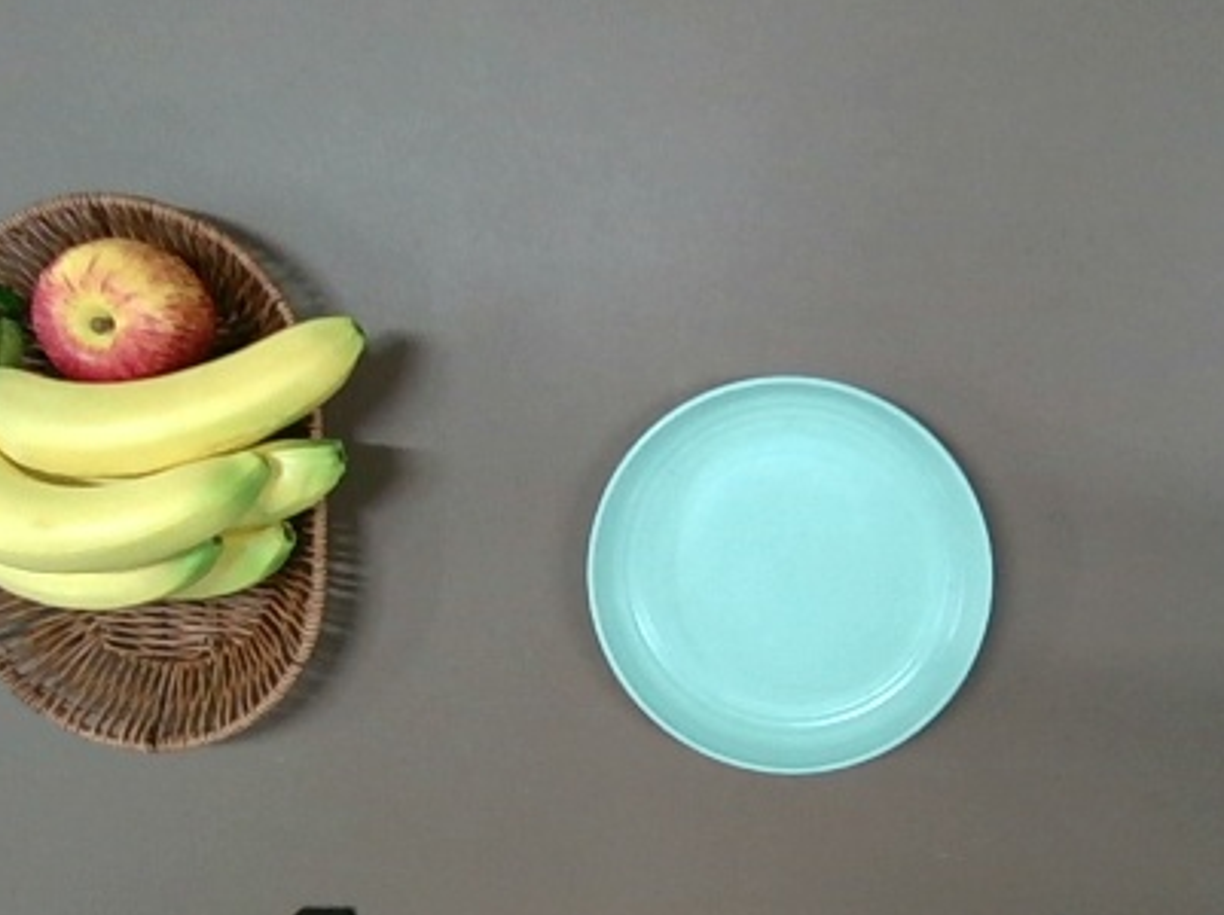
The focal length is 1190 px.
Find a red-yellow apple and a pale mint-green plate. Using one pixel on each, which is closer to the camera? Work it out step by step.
Red-yellow apple: pixel (117, 312), depth ~ 53.1 cm
Pale mint-green plate: pixel (789, 541), depth ~ 59.9 cm
Depths: 53.1 < 59.9
Closer to the camera: red-yellow apple
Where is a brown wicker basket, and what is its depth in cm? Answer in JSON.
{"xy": [172, 675], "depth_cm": 62.5}
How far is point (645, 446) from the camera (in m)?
0.57
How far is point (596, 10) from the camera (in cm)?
56.3
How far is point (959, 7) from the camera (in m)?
0.55
